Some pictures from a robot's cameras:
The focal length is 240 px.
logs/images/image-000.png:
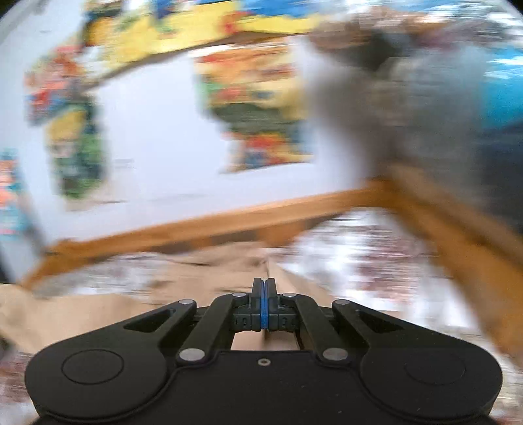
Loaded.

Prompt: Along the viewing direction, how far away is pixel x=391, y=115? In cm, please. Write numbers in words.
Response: Thirty-nine centimetres.

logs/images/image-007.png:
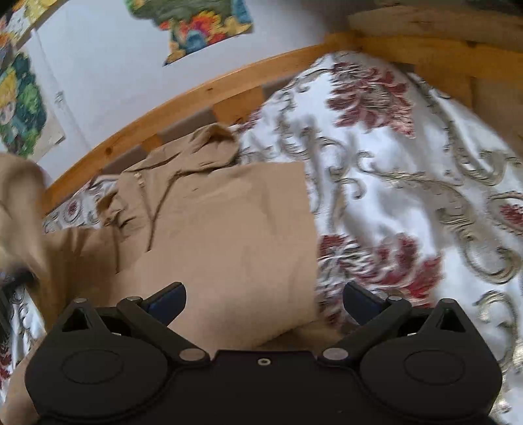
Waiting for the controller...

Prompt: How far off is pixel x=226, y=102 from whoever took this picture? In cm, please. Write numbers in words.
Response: Fifty centimetres.

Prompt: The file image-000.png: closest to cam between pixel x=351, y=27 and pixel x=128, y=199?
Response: Pixel x=351, y=27.

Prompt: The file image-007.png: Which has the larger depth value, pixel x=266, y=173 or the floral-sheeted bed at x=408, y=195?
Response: Pixel x=266, y=173.

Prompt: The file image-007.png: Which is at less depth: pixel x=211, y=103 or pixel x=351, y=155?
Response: Pixel x=351, y=155.

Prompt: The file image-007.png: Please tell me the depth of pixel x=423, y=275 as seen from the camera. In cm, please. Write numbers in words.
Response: Nineteen centimetres.

